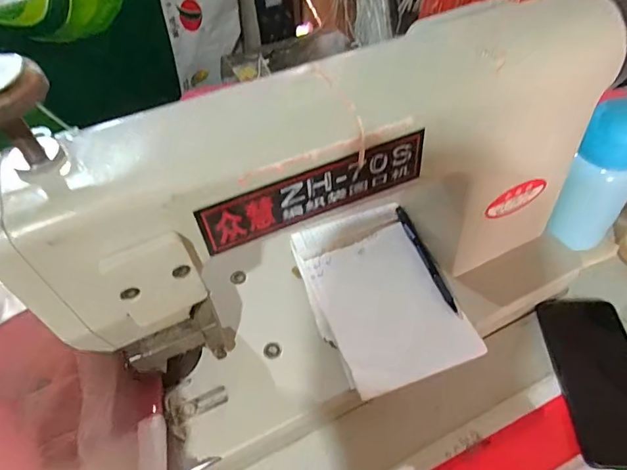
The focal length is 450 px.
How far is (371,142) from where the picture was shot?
29.8 cm

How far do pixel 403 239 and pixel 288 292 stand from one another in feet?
0.455

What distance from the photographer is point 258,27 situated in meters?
1.494

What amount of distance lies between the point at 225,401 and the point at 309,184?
22.9 centimetres

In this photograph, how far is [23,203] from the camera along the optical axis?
0.246 metres

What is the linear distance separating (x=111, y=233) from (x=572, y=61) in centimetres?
34.8

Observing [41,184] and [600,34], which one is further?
[600,34]

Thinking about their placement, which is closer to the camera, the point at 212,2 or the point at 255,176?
the point at 255,176

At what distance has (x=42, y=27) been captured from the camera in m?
1.230

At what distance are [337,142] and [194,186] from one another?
0.307 feet

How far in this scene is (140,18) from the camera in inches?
52.80

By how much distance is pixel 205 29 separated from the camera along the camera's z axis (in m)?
1.474

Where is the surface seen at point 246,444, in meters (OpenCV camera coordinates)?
(-0.057, 0.180, 0.385)

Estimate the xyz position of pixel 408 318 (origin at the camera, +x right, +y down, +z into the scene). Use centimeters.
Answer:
(9.2, 8.1, 43.7)

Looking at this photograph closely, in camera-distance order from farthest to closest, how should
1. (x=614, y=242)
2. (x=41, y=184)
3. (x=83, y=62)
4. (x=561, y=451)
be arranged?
(x=83, y=62), (x=614, y=242), (x=561, y=451), (x=41, y=184)

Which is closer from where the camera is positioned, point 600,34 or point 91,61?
point 600,34

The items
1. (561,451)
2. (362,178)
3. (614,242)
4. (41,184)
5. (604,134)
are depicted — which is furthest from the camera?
(614,242)

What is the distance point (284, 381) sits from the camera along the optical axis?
41.8 cm

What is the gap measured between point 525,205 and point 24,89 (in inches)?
16.33

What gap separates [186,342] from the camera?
1.233 ft

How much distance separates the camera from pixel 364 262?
483 millimetres

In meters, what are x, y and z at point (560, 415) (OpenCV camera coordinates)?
(0.236, 0.172, 0.429)

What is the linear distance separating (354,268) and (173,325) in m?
0.197
